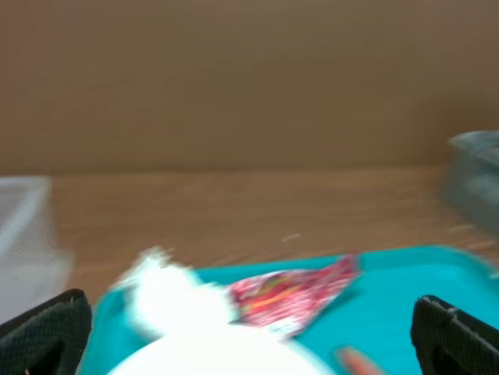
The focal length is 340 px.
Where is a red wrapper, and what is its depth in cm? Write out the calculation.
Location: (283, 297)
Edges: (292, 270), (305, 327)
Apparent span = sqrt((305 - 292)^2 + (327 - 270)^2) = 58 px
True span ≈ 5.4 cm
Depth = focal length * true span / apparent span = 340 * 5.4 / 58 = 31.7 cm
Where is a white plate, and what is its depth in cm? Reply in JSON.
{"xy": [241, 350], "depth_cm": 26.7}
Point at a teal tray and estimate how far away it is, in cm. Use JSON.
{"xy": [363, 322], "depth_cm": 31.8}
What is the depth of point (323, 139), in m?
0.626
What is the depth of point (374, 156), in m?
0.654
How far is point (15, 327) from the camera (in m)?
0.069
